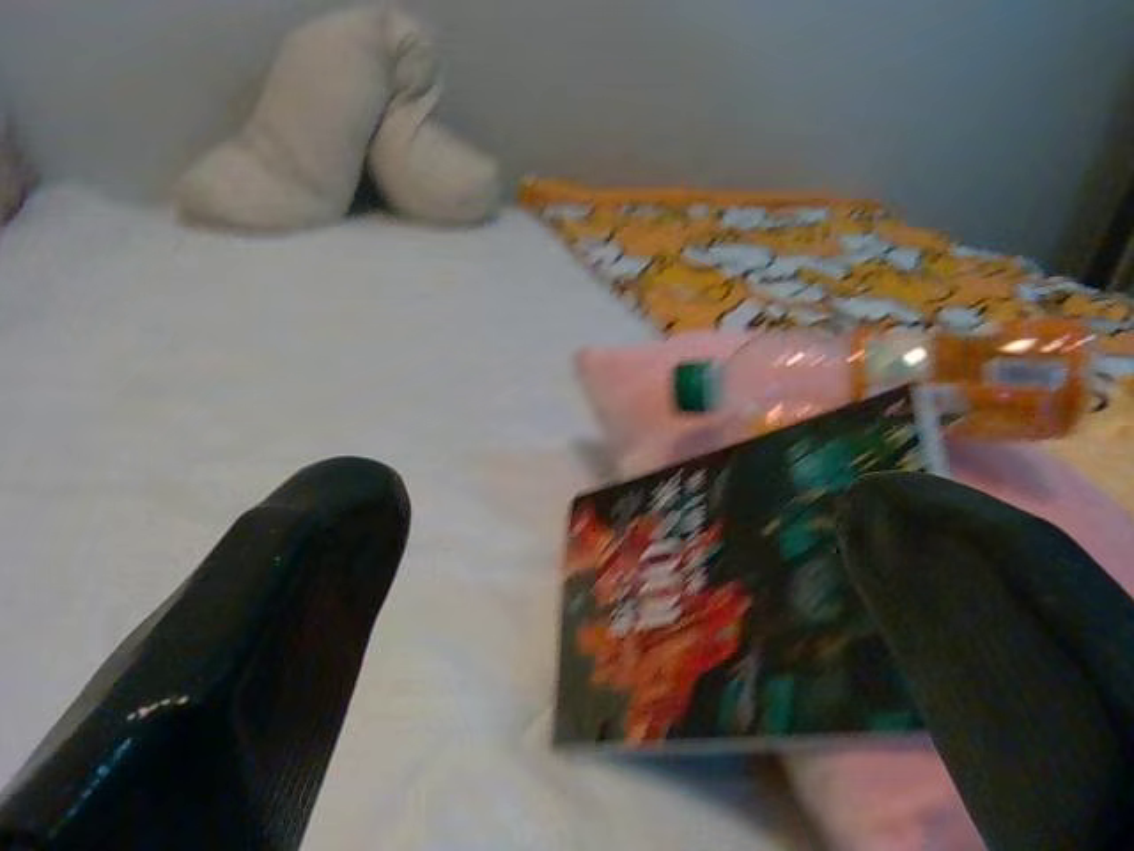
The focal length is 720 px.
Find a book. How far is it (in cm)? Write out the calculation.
Position in the image: (718, 630)
Opposite edges: (748, 440), (748, 749)
Span in pixels = 749 - 440 = 309 px
Physical span ≈ 13.9 cm
Distance from the camera = focal length × physical span / span in pixels = 720 × 13.9 / 309 = 32.4 cm
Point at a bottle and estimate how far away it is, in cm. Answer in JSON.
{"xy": [1010, 382], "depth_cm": 30.7}
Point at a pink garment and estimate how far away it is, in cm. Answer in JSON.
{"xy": [872, 798], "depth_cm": 24.0}
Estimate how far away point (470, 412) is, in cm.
61.4
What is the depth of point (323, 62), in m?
0.981
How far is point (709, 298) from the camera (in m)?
0.887
